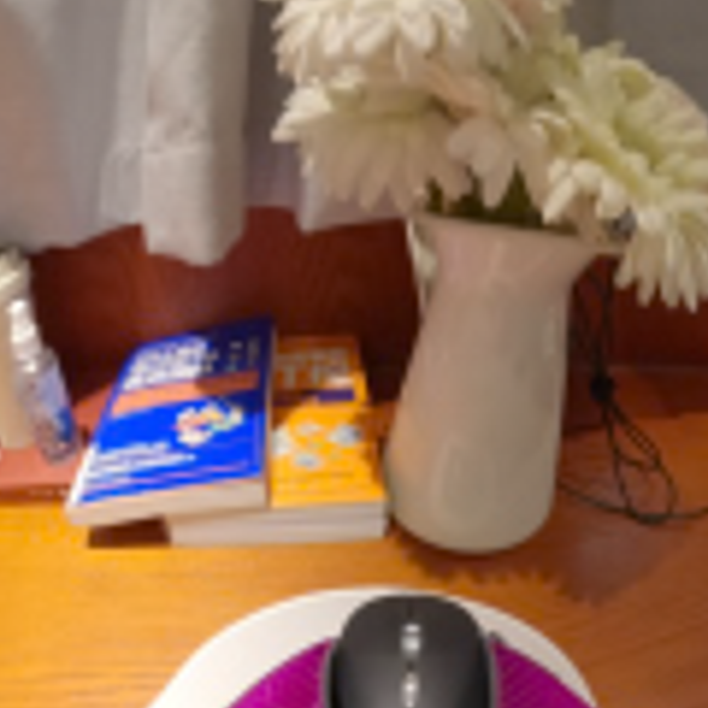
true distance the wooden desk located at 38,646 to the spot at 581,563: 14.9 in
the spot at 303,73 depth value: 6.7 in
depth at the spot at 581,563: 12.3 in
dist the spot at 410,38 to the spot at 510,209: 4.3 in
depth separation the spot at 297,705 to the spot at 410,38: 1.5 in
